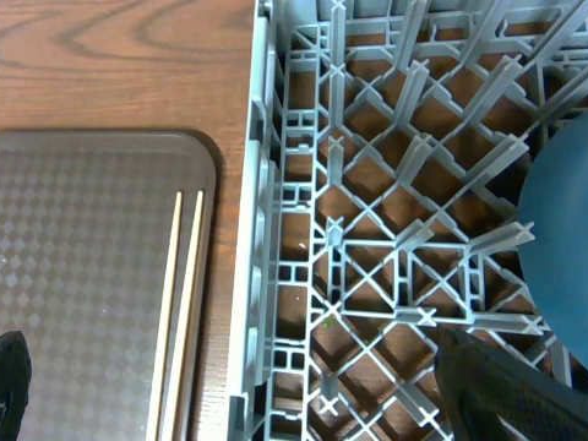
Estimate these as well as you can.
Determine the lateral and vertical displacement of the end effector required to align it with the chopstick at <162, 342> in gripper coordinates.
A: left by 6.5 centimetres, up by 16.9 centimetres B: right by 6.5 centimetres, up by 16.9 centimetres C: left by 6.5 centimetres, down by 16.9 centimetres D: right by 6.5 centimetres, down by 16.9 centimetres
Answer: C: left by 6.5 centimetres, down by 16.9 centimetres
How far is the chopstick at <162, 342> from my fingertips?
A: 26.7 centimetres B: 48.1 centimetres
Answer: A: 26.7 centimetres
